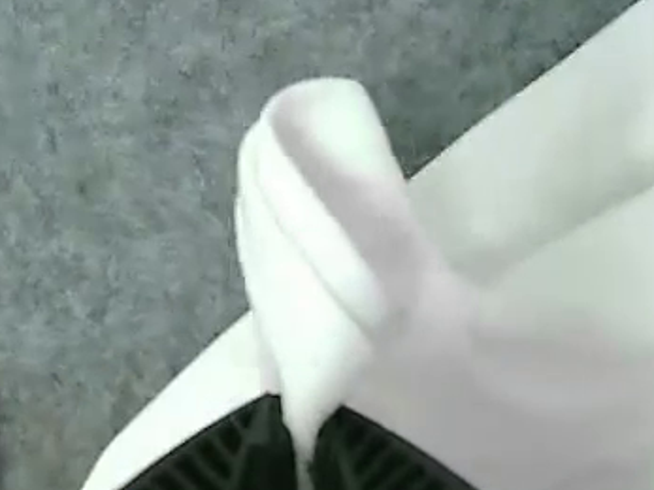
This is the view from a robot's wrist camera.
range the white shirt at (636, 223) to pixel (538, 379): 37 mm
camera-to-pixel (32, 72) distance: 254 mm
camera depth of pixel (215, 31): 241 mm
farther from camera (pixel (14, 457) vs the white shirt at (636, 223)): pixel (14, 457)
pixel (538, 379) z distance from camera: 166 mm
pixel (127, 193) depth from viewpoint: 230 mm
depth of pixel (66, 255): 228 mm
